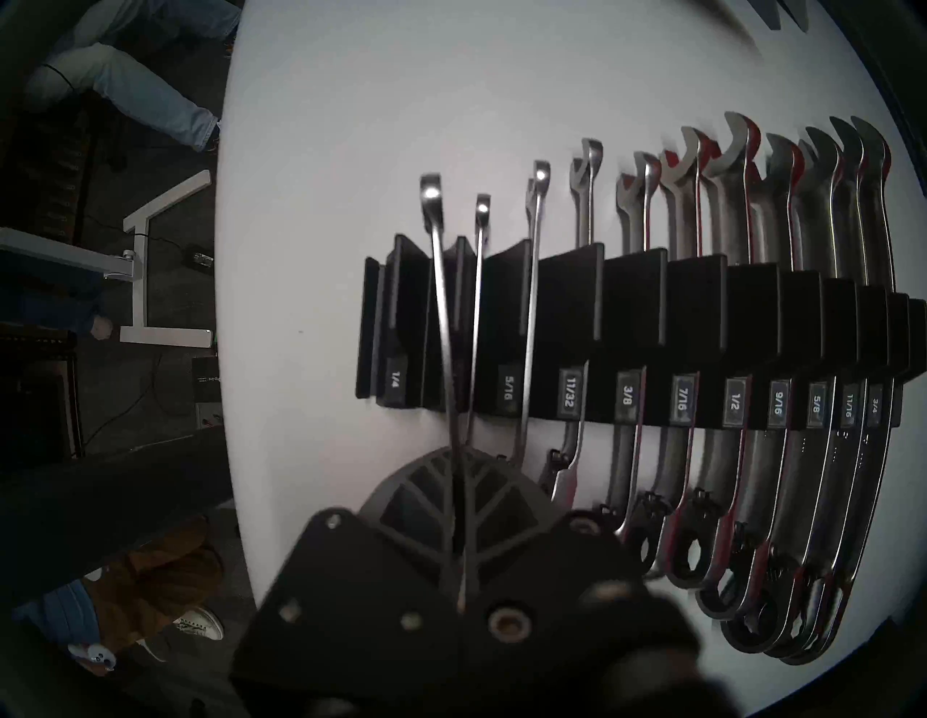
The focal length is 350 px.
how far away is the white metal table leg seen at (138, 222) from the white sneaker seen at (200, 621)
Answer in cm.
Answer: 155.4 cm
